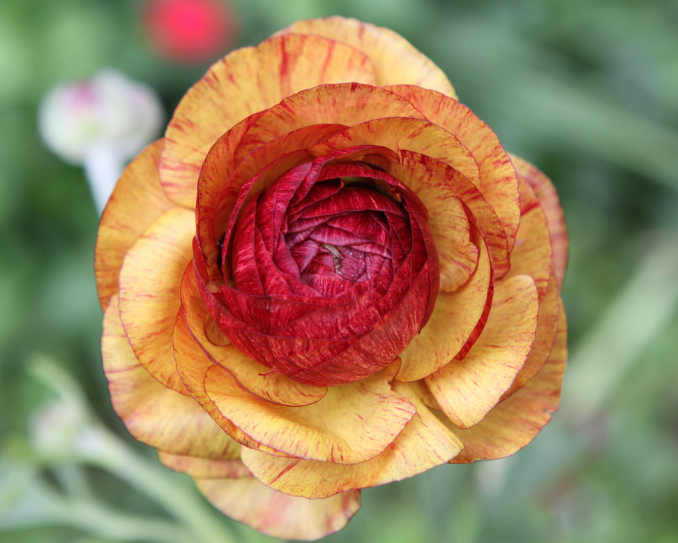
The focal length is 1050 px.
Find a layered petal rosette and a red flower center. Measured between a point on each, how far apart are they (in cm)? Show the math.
Layered petal rosette: at (329, 279), depth: about 17.4 cm
Red flower center: at (326, 272), depth: about 17.5 cm
Offset across the image: about 0.1 cm
Depth offset = 17.5 - 17.4 = 0.1 cm
Distance = sqrt(offset across the image^2 + depth offset^2) = sqrt(0.1^2 + 0.1^2) = 0.1 cm
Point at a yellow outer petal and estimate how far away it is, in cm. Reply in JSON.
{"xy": [370, 473], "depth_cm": 17.2}
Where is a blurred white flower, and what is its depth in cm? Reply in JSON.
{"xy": [100, 125], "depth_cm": 26.6}
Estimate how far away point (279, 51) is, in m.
0.180
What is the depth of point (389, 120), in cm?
16.8
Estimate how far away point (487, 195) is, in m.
0.178
